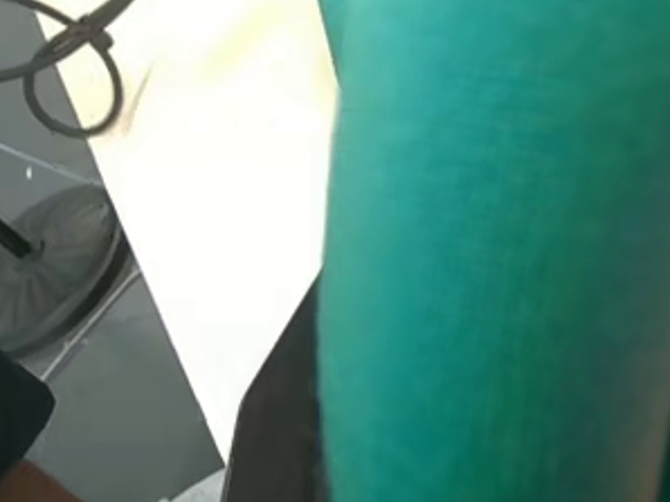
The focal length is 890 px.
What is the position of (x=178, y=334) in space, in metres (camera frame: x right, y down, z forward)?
(-0.061, 0.032, 0.360)

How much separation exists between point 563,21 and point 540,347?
0.065ft

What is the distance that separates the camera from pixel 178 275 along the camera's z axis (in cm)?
37.9

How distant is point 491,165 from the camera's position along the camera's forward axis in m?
0.053

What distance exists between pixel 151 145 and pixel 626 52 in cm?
40.2

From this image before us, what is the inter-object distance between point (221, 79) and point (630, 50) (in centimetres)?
40.4

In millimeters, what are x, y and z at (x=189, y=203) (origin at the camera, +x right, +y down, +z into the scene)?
(-64, -22, 400)

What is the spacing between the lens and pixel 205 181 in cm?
40.4

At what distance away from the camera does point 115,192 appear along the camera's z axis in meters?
0.428

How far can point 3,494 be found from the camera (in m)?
0.785

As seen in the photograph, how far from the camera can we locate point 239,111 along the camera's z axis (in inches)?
16.54

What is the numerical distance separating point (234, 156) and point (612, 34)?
359 mm

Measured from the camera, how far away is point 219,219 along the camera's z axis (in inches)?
15.23

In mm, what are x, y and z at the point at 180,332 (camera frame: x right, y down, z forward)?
(-60, 31, 359)

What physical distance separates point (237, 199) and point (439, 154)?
33.9 cm

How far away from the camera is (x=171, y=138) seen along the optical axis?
433mm

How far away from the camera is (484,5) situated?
0.052 m

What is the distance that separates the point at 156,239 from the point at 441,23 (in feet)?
1.169
